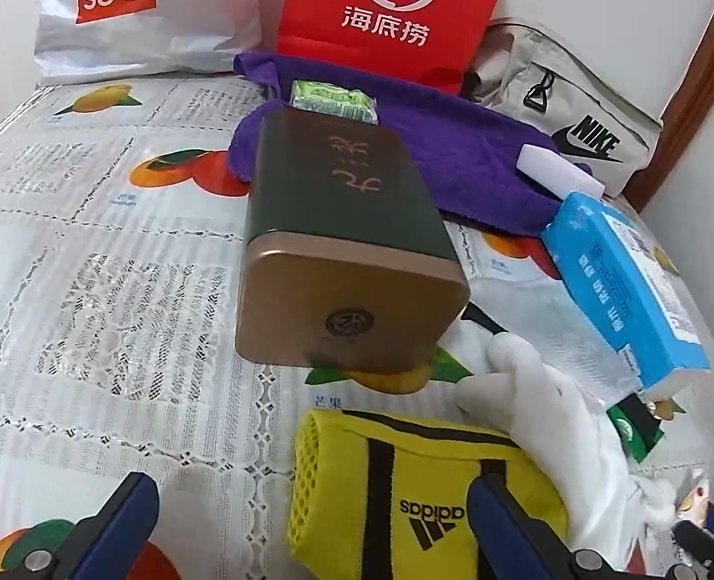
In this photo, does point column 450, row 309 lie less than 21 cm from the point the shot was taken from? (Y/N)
Y

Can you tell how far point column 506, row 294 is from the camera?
24.1 cm

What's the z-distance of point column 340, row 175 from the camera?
15.4 cm

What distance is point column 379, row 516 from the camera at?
10.9 cm

